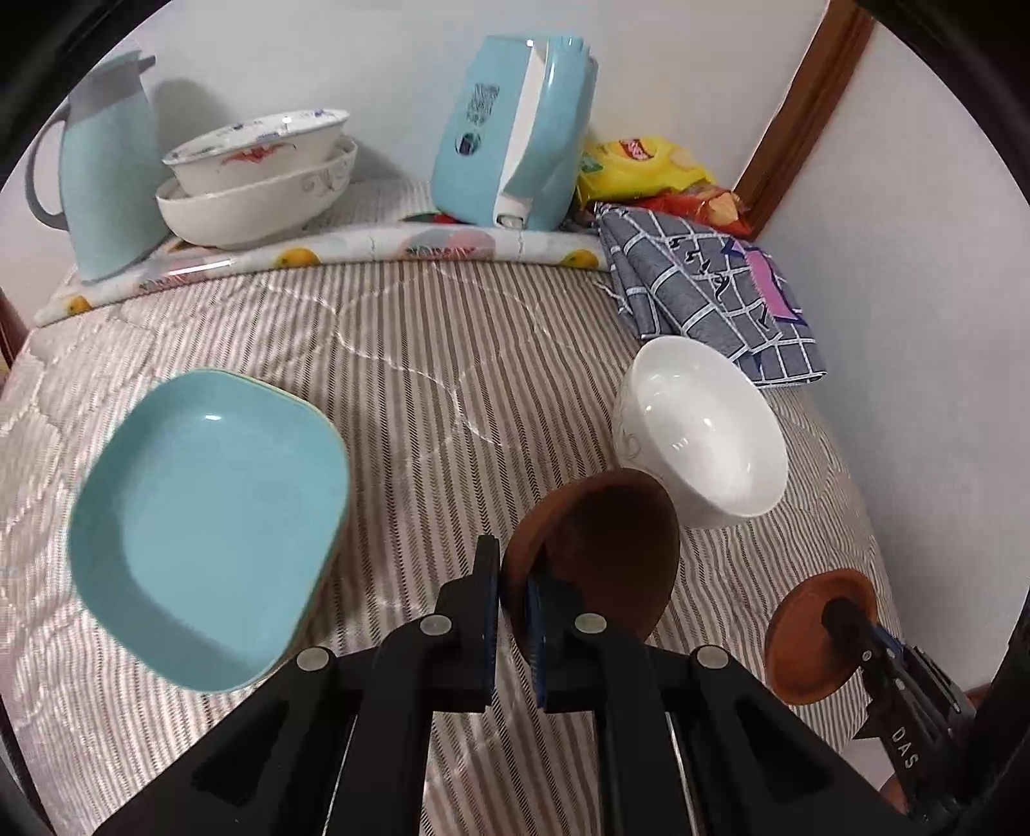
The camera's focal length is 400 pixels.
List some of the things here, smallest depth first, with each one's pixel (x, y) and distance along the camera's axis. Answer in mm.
white bowl: [253, 213]; 213 mm
white bowl: [685, 416]; 247 mm
folded checkered cloth: [670, 274]; 278 mm
red snack bag: [718, 208]; 341 mm
yellow snack bag: [625, 169]; 351 mm

